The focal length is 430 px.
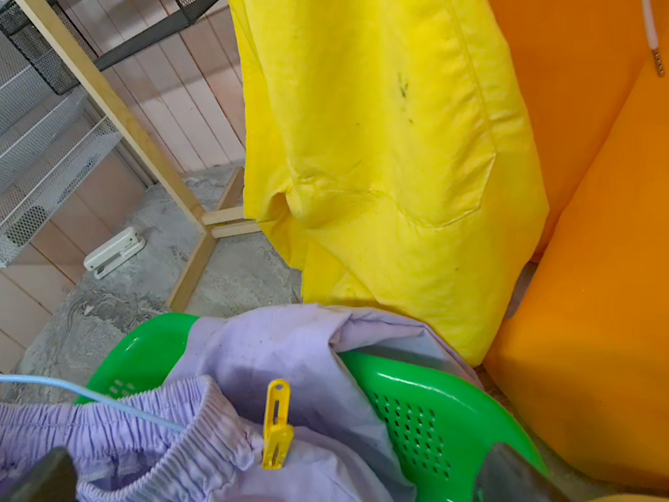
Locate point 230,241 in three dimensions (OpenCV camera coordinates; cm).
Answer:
(-16.3, -1.6, 63.9)

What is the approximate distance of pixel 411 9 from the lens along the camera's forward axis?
0.163 meters

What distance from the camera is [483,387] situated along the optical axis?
1.100ft

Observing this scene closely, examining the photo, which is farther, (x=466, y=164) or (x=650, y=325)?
(x=650, y=325)

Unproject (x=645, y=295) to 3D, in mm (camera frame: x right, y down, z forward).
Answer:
(192, 25, 299)

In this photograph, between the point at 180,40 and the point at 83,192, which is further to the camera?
the point at 83,192

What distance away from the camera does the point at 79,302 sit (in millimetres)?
712

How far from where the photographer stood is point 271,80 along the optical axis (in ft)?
0.693

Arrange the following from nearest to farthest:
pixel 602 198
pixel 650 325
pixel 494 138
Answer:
pixel 494 138 → pixel 650 325 → pixel 602 198

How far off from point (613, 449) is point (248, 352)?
0.237 meters

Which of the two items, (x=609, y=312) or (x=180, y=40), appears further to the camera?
(x=180, y=40)

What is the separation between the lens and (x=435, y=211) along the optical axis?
0.222 meters

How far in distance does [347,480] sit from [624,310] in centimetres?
20.1

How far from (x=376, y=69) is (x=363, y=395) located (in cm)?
18.1

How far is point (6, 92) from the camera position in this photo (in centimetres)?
59.7

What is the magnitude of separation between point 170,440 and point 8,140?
61.1 cm

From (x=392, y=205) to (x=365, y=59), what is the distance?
0.089 m

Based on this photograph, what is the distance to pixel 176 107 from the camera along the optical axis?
775 millimetres

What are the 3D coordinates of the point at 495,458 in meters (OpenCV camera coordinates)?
(0.033, 0.041, 0.099)

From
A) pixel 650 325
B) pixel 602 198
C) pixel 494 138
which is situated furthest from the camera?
pixel 602 198

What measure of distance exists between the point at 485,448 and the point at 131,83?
0.807 meters

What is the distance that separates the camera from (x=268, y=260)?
1.876 feet

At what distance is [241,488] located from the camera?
0.248 m
